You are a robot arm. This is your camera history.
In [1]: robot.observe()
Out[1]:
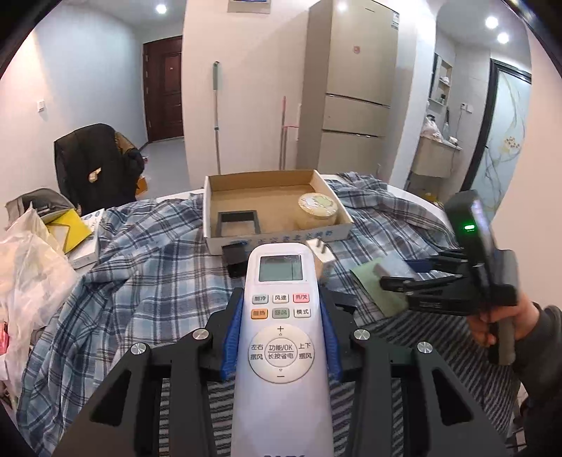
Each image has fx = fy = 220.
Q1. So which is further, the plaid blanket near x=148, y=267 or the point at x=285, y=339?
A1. I'd go with the plaid blanket near x=148, y=267.

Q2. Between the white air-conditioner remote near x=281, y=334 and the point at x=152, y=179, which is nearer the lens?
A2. Closer: the white air-conditioner remote near x=281, y=334

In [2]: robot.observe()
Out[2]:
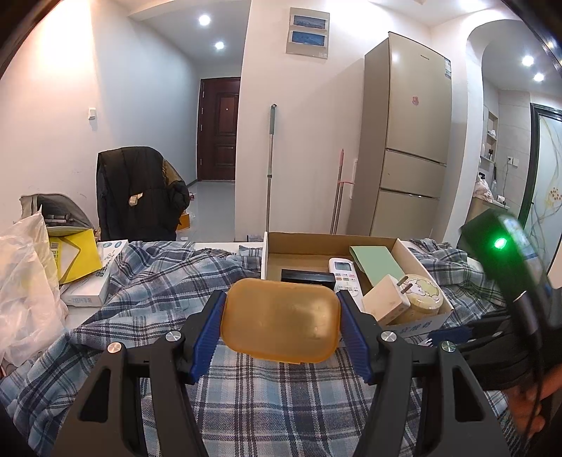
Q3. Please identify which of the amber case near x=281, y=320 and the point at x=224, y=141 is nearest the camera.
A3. The amber case near x=281, y=320.

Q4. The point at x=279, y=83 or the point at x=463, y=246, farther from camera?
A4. It would be the point at x=463, y=246.

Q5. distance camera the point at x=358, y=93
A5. Its depth is about 52.4 in.

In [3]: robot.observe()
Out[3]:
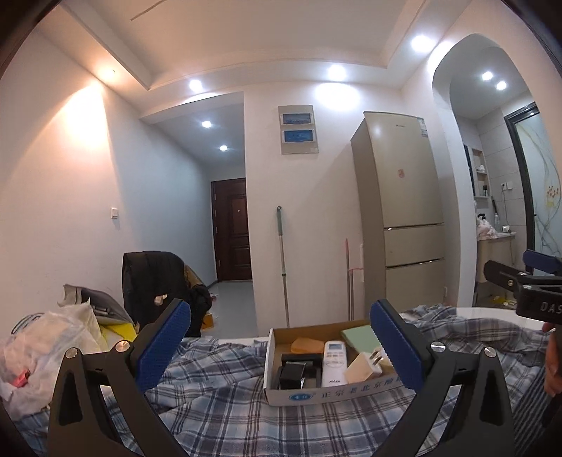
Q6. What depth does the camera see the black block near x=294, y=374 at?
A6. I'd say 10.4 in.

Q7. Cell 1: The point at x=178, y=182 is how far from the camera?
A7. Roughly 83.0 in.

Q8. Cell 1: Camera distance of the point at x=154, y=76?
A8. About 103.4 in.

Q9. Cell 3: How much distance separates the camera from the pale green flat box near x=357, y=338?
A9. It's 14.1 in away.

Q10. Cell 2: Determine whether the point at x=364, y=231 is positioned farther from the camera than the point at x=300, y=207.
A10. no

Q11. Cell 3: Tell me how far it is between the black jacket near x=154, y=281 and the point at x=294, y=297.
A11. It comes to 43.6 in.

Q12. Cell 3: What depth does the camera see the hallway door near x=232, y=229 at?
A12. About 172.9 in.

